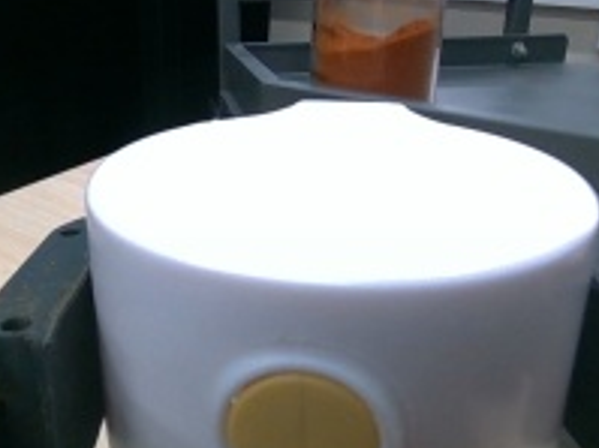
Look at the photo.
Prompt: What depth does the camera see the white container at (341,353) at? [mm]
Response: 64 millimeters.

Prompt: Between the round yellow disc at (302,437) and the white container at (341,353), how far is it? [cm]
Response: 1.1 centimeters.

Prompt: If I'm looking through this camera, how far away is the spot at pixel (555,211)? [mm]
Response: 76 millimeters.

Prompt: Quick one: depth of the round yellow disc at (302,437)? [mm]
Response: 67 millimeters.

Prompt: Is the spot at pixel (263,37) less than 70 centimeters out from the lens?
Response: Nope.

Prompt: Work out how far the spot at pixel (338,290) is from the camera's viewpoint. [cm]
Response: 6.2 centimeters.

